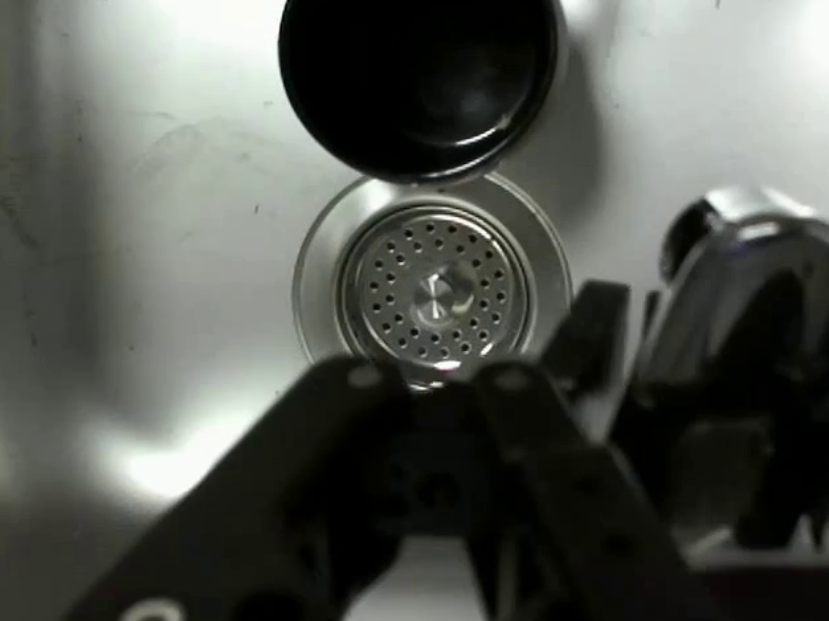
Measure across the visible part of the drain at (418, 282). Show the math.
Actual size ~ 12.4 cm
Edges: (295, 287), (568, 276)
Apparent size = sqrt((568 - 295)**2 + (287 - 276)**2) = 273 px
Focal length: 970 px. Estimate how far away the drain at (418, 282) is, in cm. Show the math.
Depth = focal length * actual size / apparent size = 970 * 12.4 / 273 = 44.1 cm
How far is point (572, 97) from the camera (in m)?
0.41
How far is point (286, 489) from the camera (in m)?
0.10
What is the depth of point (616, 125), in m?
0.41
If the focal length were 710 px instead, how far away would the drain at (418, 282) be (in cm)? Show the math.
Depth = focal length * actual size / apparent size = 710 * 12.4 / 273 = 32.2 cm
